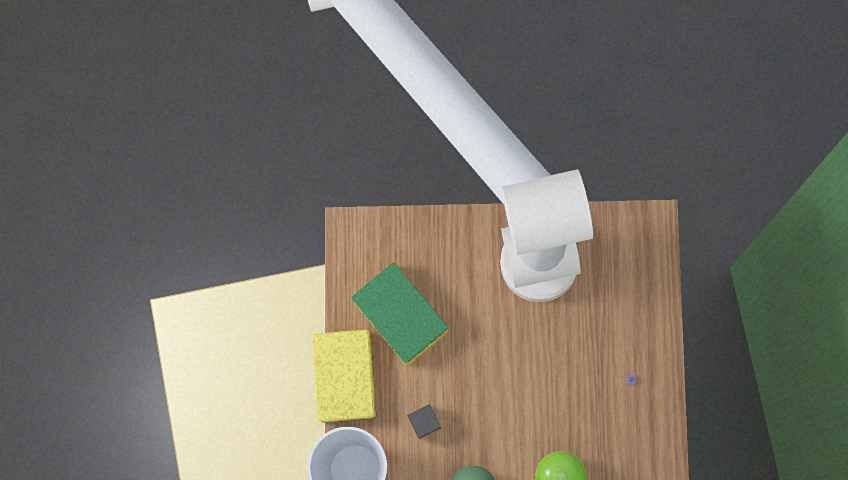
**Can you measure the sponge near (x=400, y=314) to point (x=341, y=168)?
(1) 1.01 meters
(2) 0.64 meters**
1

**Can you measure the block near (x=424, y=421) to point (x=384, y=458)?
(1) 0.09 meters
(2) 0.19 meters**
1

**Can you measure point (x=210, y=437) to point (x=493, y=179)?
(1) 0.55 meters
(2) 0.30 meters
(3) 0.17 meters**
1

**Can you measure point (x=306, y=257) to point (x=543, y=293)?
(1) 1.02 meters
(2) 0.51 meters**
1

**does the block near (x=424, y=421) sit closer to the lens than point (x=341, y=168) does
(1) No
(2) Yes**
2

